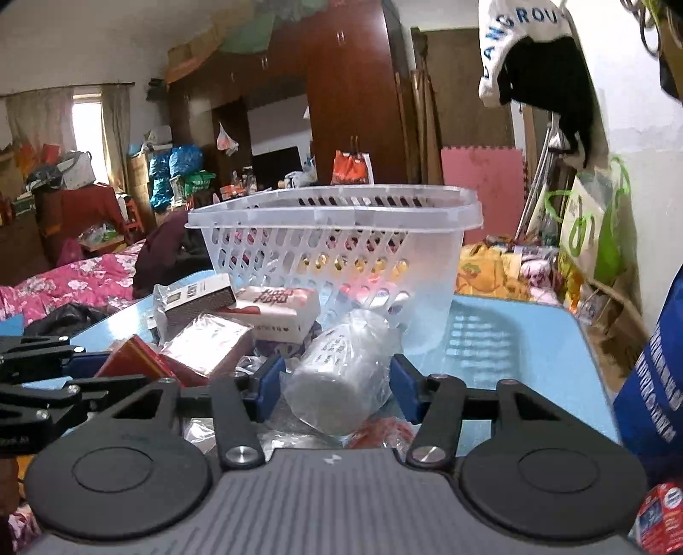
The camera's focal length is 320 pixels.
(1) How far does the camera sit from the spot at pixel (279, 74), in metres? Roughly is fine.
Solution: about 2.37 m
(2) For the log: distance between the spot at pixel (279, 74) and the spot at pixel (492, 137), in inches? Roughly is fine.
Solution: about 77 in
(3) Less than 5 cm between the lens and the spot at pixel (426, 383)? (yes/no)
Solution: no
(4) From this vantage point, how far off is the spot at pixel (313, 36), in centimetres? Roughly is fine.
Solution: about 209 cm
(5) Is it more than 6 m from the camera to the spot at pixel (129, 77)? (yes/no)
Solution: no
